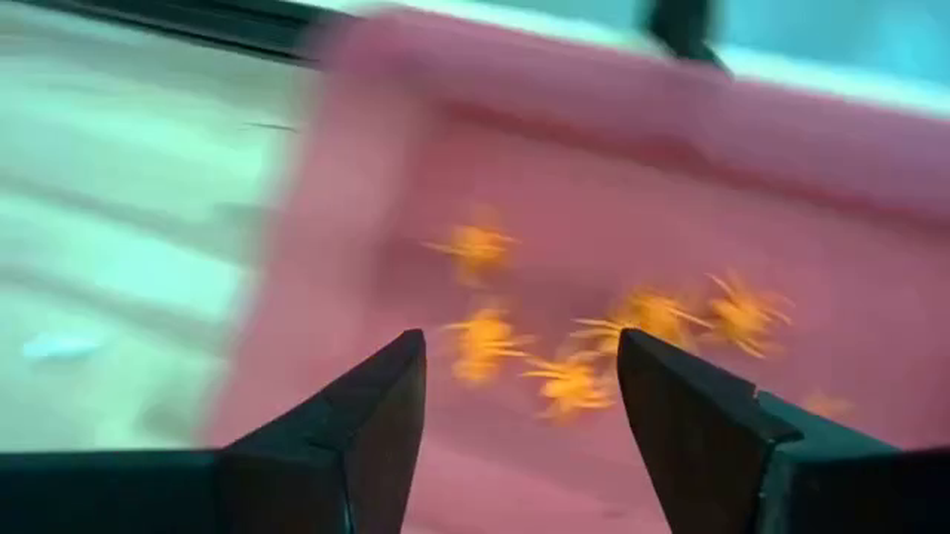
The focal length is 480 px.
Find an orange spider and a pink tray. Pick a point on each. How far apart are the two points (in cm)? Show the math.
Orange spider: pixel (747, 313), depth ≈ 17.5 cm
Pink tray: pixel (664, 172), depth ≈ 18.4 cm
Gap in the image plane ≈ 6.0 cm
Depth gap = 18.4 − 17.5 = 0.9 cm
Straight-line distance = √(gap in the image plane² + depth gap²) = √(6.0² + 0.9²) = 6.1 cm
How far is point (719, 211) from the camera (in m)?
0.180
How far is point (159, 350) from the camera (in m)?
0.217
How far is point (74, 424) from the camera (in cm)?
22.2
